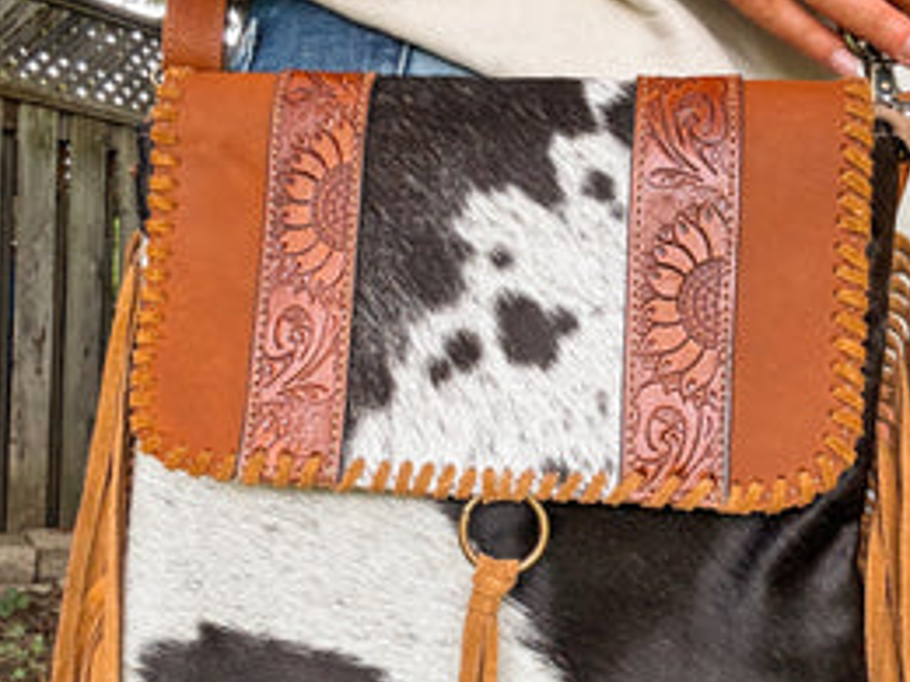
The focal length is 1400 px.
Euclidean the tooled leather panel at column 306, row 278–the cowhide purse at column 523, row 389 - 93 millimeters
camera-to-cowhide purse at column 523, row 389 distance - 507 millimeters
the tooled leather panel at column 306, row 278 distance to camera - 525 millimeters
the point at column 155, row 522 depth from viewpoint - 531 millimeters
